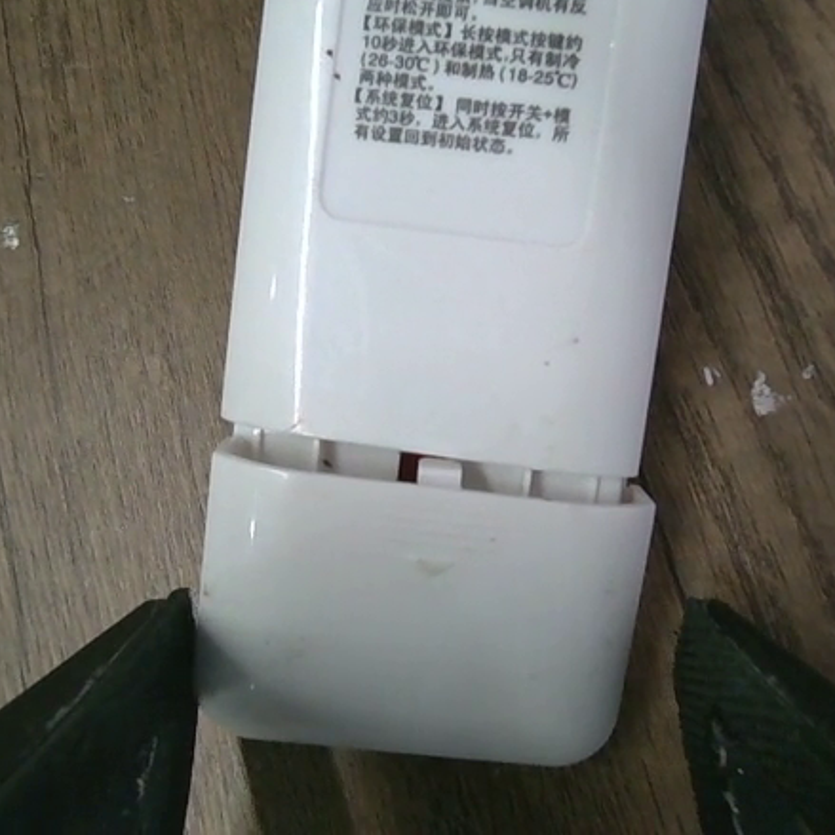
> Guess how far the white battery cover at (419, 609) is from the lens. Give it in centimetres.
About 8.9 centimetres from the camera.
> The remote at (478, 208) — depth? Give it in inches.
I'd estimate 3.4 inches.
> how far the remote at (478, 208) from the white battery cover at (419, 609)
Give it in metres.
Close to 0.048 metres.
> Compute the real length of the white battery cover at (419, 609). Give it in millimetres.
Approximately 55 millimetres.
